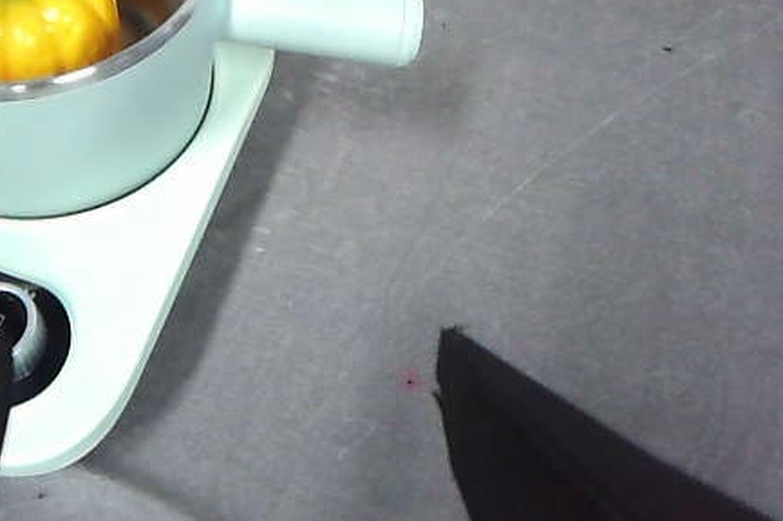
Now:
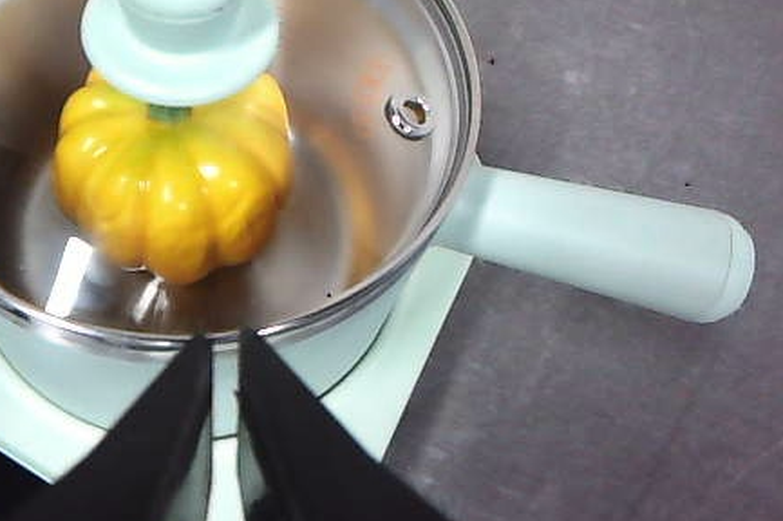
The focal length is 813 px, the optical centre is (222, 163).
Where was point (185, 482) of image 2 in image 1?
on the gripper
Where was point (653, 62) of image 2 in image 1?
out of view
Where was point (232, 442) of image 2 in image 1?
[94, 212]
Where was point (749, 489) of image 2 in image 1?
[495, 222]
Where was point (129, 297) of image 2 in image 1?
hidden
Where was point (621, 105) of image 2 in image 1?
out of view
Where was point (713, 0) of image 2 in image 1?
out of view
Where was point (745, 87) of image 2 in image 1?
out of view
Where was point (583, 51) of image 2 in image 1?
out of view
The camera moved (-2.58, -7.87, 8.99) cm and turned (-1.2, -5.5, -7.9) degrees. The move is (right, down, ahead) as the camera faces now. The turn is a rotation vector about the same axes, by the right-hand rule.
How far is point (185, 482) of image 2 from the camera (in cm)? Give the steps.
Match in image 1: it moves with the camera, so can't triangulate
Estimated depth ≈ 9.0 cm
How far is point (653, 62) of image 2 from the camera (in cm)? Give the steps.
Match in image 1: out of view, so can't triangulate
Estimated depth ≈ 40.8 cm
